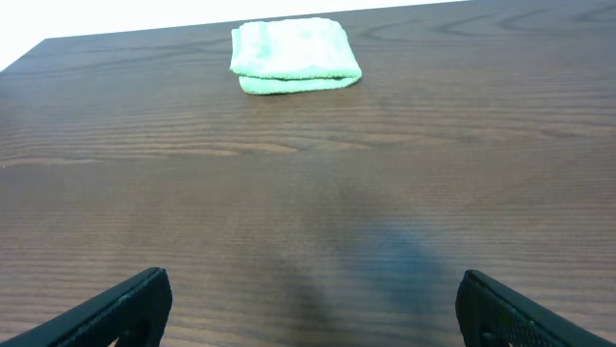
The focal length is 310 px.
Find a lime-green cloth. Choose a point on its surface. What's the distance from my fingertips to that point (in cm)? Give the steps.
Where the fingertips would meet: at (307, 284), depth ~ 9.5 cm
Lime-green cloth: at (292, 58), depth ~ 37.6 cm
Forward = object depth - fingertip depth = 37.6 - 9.5 = 28.1 cm
Right of the fingertips ~ -2.1 cm
Down from the fingertips ~ -17.3 cm
Distance = sqrt(forward**2 + right**2 + down**2) = sqrt(28.1**2 + (-2.1)**2 + (-17.3)**2) = 33.1 cm
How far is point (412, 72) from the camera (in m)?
0.39
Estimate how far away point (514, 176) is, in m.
0.27
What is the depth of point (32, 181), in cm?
32.6
